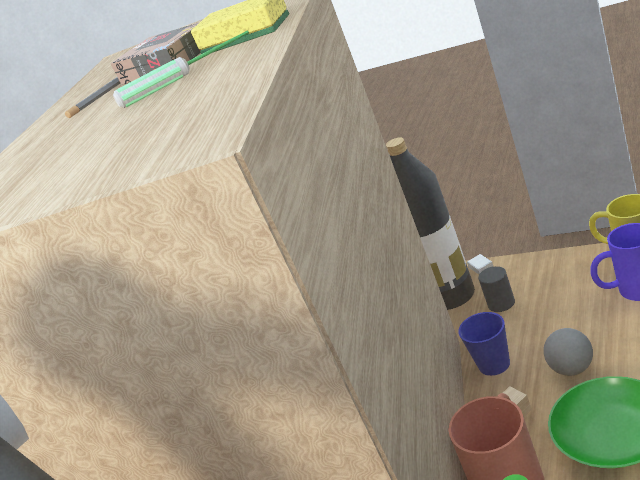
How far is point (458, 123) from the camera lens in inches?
165.18

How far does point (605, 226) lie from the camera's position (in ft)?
9.392

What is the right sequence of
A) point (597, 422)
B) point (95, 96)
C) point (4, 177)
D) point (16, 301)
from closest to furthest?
point (16, 301)
point (4, 177)
point (95, 96)
point (597, 422)

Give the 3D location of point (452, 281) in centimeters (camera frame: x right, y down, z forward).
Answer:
(22.5, 7.0, 126.7)

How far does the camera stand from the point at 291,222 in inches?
21.82

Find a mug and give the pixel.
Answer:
(490,433)

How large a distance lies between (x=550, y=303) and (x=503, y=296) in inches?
2.94

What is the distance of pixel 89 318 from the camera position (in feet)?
1.890

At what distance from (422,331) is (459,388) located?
7.88 inches

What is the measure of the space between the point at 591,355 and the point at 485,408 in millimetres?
200

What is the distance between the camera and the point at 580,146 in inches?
106.61

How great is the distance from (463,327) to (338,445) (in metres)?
0.546

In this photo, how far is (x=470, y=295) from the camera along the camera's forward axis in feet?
4.254

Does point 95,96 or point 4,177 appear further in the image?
point 95,96

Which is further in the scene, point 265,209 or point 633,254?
point 633,254

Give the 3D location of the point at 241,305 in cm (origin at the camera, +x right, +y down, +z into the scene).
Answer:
(-5.8, 4.9, 55.4)

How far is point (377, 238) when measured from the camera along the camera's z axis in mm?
826

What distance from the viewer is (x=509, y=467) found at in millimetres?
870
